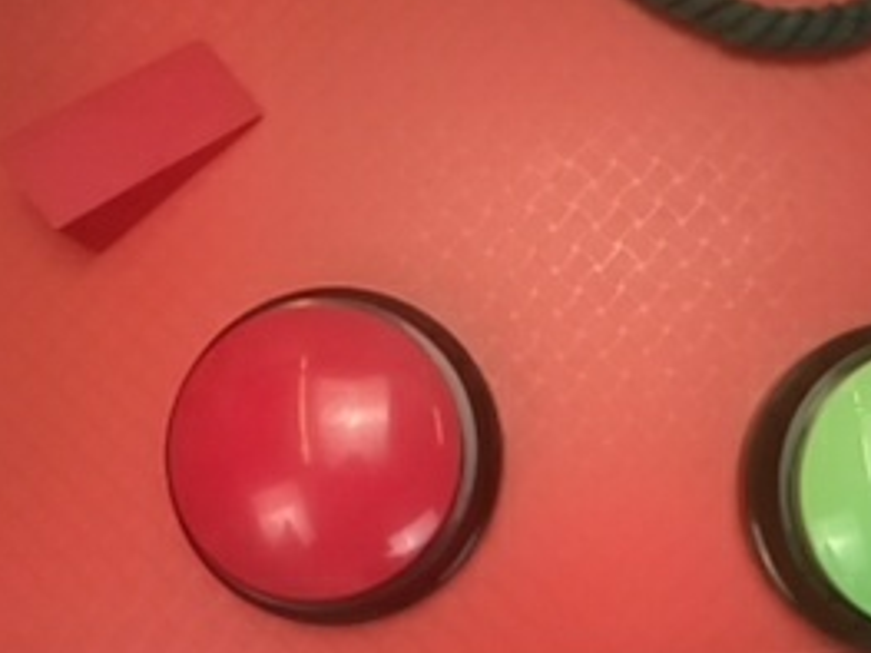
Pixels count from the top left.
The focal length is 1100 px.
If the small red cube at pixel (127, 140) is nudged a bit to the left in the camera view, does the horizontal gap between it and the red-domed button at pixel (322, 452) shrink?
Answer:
no
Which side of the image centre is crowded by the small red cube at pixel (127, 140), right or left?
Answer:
left
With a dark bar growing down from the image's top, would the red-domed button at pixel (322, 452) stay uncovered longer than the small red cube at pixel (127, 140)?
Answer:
yes
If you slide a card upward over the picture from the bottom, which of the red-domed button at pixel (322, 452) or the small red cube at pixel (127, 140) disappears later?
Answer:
the small red cube
